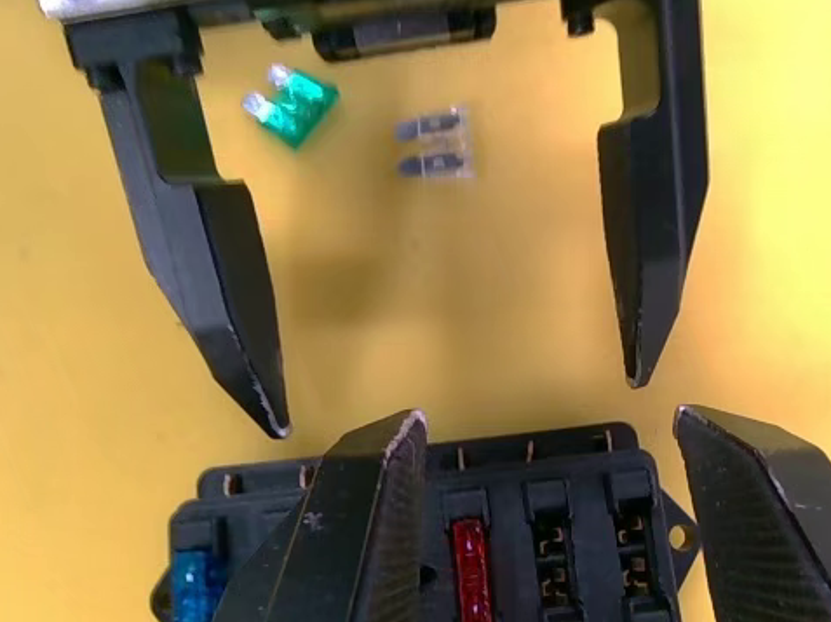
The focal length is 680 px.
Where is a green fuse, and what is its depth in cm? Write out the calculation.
Location: (304, 101)
Endpoints: (269, 127), (309, 77)
Span in the image = √((309 - 269)² + (127 - 77)²) = 64 px
True span ≈ 1.5 cm
Depth = focal length · true span / span in the image = 680 · 1.5 / 64 = 15.9 cm
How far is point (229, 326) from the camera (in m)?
0.119
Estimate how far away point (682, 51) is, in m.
0.112
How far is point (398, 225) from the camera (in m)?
0.160
